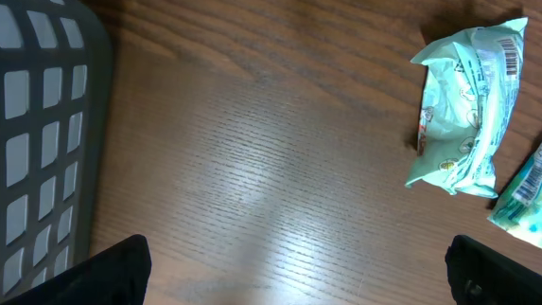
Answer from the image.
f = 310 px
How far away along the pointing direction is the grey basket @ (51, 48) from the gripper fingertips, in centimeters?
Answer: about 9.4 cm
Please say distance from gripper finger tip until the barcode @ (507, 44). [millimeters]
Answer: about 190 mm
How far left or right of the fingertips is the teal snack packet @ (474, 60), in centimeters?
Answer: right: 10.7 cm
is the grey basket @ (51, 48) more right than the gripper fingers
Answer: no
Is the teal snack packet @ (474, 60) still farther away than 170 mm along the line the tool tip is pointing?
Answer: no
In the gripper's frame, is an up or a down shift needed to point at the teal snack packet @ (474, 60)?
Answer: up
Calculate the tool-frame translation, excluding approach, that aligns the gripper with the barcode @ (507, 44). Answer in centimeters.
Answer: right: 13.3 cm, up: 4.5 cm
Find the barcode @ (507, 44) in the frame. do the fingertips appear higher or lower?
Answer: lower
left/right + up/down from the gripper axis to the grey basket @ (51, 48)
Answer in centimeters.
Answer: left: 12.8 cm, up: 4.7 cm
